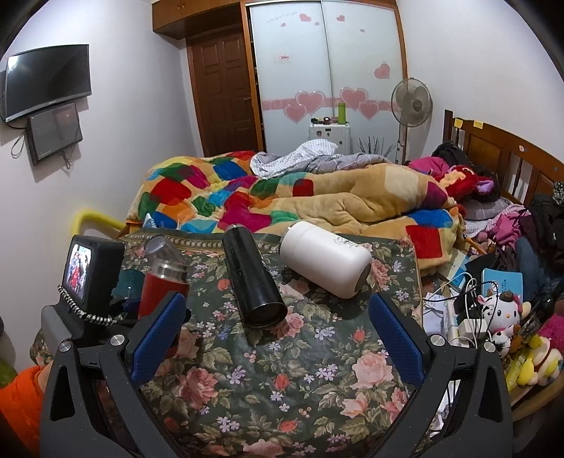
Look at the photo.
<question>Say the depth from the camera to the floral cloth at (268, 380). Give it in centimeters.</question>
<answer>The floral cloth at (268, 380) sits about 23.1 cm away.</answer>
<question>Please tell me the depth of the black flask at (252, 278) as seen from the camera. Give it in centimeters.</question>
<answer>About 30.0 cm.</answer>
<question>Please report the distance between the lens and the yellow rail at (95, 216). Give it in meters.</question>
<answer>1.067 m.</answer>
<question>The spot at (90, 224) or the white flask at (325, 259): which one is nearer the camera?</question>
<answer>It looks like the white flask at (325, 259) is nearer.</answer>
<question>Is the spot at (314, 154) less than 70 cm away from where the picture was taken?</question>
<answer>No.</answer>
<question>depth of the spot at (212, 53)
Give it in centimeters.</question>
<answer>That's 193.8 cm.</answer>
